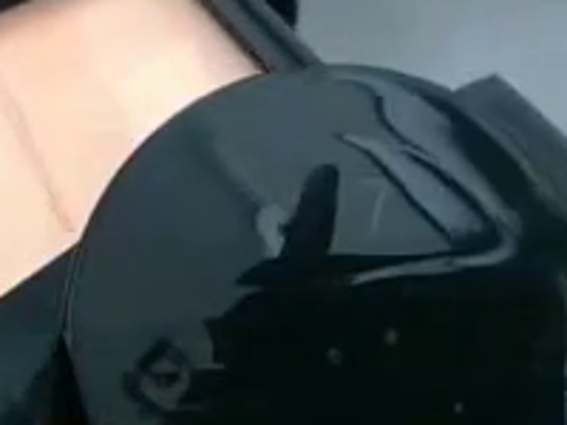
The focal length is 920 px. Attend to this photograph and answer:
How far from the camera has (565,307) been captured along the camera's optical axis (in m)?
0.074

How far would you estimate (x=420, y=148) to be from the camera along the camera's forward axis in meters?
0.077

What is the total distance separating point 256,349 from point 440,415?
0.049 feet

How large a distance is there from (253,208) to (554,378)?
0.088 feet

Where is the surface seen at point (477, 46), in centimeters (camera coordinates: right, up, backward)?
(35.6, 30.8, -169.6)

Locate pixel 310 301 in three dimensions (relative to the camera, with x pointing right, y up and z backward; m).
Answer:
(0.002, -0.007, -0.074)

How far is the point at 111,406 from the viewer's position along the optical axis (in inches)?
2.95

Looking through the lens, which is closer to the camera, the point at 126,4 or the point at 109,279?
the point at 109,279

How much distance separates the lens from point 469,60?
66.02 inches

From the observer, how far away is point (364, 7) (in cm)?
182.2

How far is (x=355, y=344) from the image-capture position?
7.4 cm

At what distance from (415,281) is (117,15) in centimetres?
44.4

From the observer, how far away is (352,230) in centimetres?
7.5

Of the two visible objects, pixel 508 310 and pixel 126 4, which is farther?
pixel 126 4

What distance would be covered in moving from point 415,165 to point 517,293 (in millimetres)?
13

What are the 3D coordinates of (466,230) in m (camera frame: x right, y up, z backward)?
(0.015, -0.001, -0.075)

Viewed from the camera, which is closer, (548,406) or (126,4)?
(548,406)

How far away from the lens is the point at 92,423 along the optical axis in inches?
2.96

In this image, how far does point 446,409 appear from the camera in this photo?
7.4cm
